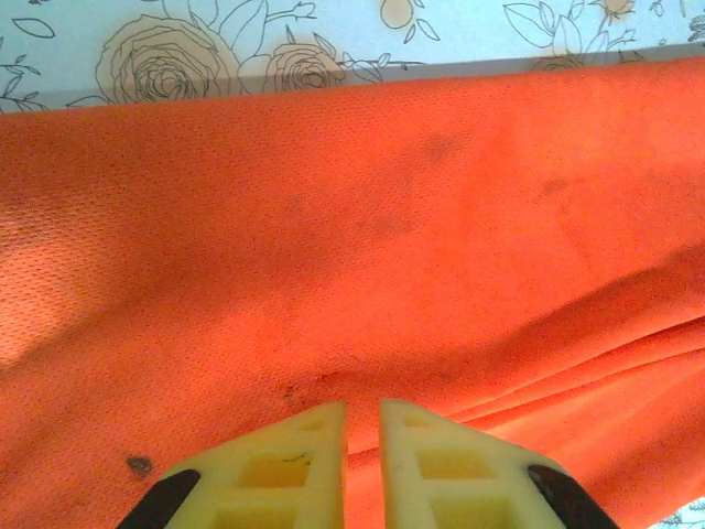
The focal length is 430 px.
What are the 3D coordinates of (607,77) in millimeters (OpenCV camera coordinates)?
(101, -75, 171)

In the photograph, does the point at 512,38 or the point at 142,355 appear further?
the point at 512,38

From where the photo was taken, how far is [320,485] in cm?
6.1

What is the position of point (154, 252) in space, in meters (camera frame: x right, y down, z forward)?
(-0.056, -0.003, 0.119)

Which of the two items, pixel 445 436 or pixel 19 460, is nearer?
pixel 445 436

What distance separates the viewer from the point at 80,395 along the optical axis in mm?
115

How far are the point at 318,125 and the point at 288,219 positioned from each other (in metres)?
0.030

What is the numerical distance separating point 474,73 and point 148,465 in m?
0.172

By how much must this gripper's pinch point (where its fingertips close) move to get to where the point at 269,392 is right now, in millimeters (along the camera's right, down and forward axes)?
(-30, 6, 43)

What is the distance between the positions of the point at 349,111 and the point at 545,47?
0.311 ft

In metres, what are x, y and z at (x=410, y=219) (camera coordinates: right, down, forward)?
(0.019, -0.016, 0.151)

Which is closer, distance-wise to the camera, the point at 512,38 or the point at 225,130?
the point at 225,130

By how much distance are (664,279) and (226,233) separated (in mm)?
200

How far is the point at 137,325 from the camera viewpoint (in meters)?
0.119

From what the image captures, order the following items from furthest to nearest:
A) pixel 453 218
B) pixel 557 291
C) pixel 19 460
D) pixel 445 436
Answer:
pixel 557 291 → pixel 453 218 → pixel 19 460 → pixel 445 436

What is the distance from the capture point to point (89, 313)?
0.113 meters

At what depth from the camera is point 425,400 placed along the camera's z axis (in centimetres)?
15.6

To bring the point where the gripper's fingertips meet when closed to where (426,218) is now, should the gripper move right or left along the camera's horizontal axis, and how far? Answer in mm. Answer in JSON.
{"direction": "right", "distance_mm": 23}

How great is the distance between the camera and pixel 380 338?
0.152 metres

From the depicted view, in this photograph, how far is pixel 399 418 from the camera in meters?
0.080

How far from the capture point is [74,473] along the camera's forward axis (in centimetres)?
11.5

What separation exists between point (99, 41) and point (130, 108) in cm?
2.5

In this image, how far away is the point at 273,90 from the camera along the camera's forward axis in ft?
0.453

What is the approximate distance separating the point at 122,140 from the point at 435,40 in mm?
111

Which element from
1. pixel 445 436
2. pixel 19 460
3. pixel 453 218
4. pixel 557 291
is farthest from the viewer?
pixel 557 291

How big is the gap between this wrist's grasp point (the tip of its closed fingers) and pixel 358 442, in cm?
5.6

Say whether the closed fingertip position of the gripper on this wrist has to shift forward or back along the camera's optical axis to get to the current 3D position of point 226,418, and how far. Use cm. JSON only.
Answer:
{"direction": "forward", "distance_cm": 3.7}
